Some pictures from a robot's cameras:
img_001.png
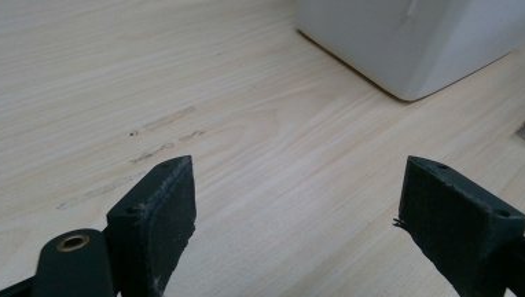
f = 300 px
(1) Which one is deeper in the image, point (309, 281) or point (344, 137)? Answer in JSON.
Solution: {"answer": "point (344, 137)"}
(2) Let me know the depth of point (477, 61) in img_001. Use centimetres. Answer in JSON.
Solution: {"answer_cm": 27.0}
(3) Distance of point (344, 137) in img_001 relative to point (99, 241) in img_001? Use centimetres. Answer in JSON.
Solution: {"answer_cm": 18.7}
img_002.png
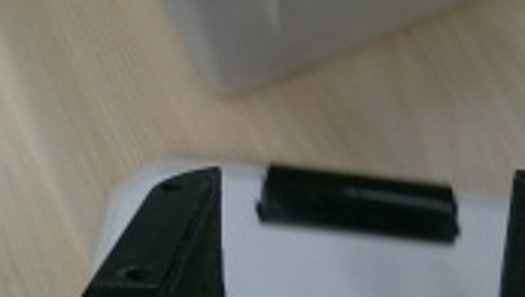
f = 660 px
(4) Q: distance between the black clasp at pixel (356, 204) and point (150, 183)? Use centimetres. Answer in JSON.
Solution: {"answer_cm": 8.4}
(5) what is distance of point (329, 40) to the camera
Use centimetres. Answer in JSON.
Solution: {"answer_cm": 24.6}
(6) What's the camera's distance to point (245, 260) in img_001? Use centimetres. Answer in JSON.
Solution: {"answer_cm": 15.9}
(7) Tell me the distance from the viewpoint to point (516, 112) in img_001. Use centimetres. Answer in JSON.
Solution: {"answer_cm": 25.4}
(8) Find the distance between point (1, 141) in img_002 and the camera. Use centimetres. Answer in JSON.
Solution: {"answer_cm": 26.9}
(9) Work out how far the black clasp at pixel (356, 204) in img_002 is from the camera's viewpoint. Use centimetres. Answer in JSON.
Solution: {"answer_cm": 22.9}
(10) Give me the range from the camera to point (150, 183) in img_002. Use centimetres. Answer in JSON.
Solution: {"answer_cm": 26.3}
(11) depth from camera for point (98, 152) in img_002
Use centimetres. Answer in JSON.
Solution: {"answer_cm": 26.6}
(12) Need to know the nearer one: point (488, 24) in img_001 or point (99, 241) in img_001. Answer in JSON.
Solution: {"answer": "point (99, 241) in img_001"}
